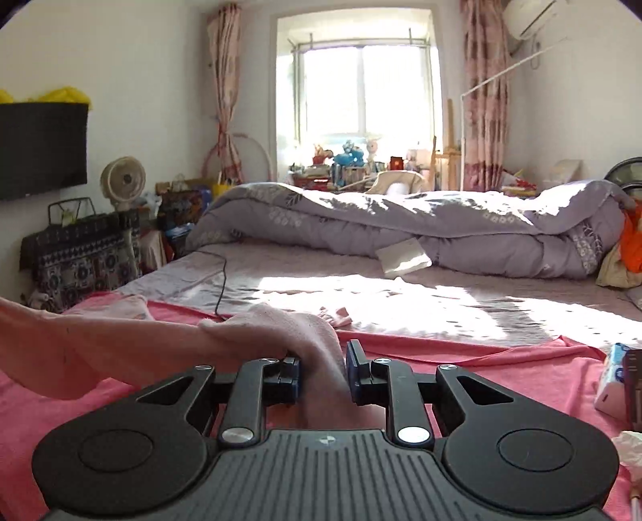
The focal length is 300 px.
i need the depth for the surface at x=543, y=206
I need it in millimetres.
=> Maybe 825 mm.
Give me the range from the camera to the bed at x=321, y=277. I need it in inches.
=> Maybe 32.5 in.
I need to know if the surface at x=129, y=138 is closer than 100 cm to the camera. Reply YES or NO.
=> NO
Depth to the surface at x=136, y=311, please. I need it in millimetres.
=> Roughly 504 mm from the viewpoint.
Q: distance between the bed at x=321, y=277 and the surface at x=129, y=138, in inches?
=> My estimate is 75.4 in.
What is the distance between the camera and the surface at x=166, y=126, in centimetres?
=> That's 201.9 cm.
